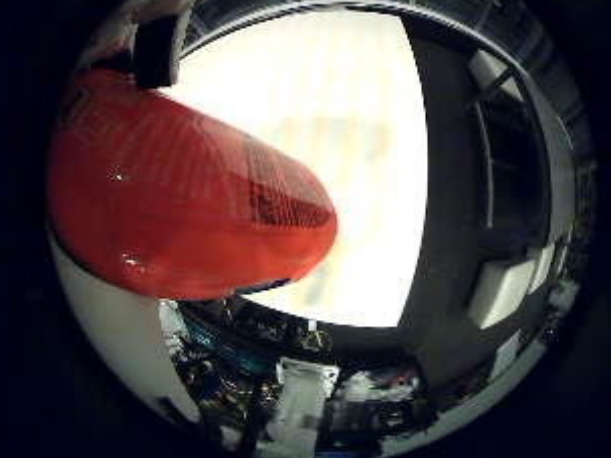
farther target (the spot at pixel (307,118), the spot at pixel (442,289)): The spot at pixel (442,289).
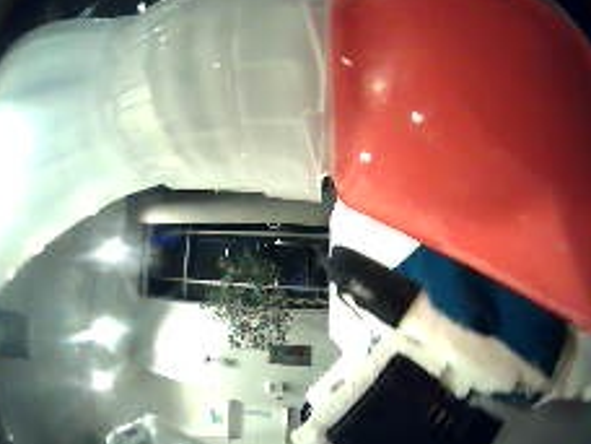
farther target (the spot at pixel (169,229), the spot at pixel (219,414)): The spot at pixel (169,229).
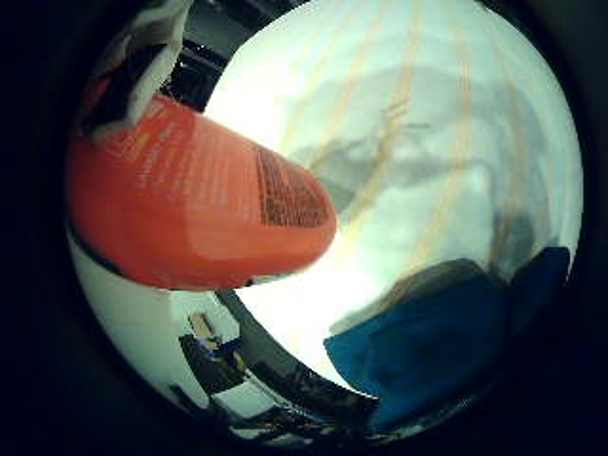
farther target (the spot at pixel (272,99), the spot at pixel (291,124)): The spot at pixel (272,99).
